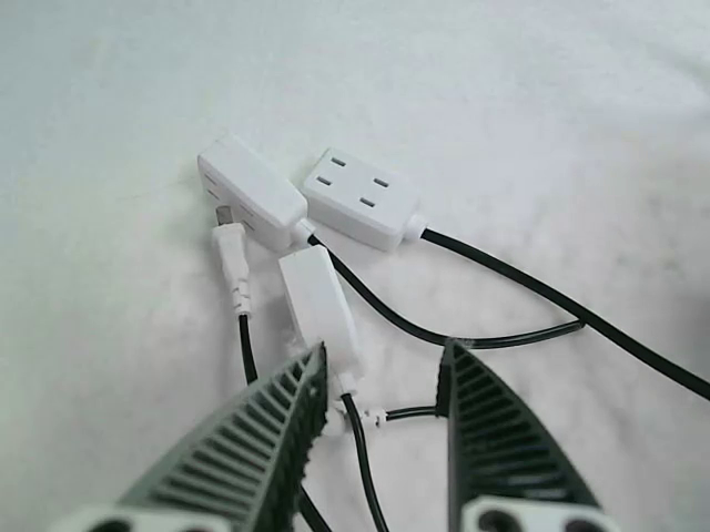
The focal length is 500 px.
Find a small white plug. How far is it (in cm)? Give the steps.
Position in the image: (368, 204)
Edge pixels: (309, 177), (424, 228)
Apparent size = sqrt((424 - 309)^2 + (228 - 177)^2) = 126 px
True size: about 4.9 cm
Depth = focal length * true size / apparent size = 500 * 4.9 / 126 = 19.4 cm
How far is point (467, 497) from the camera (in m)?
0.079
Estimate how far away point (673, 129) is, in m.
0.220
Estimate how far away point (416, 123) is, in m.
0.226
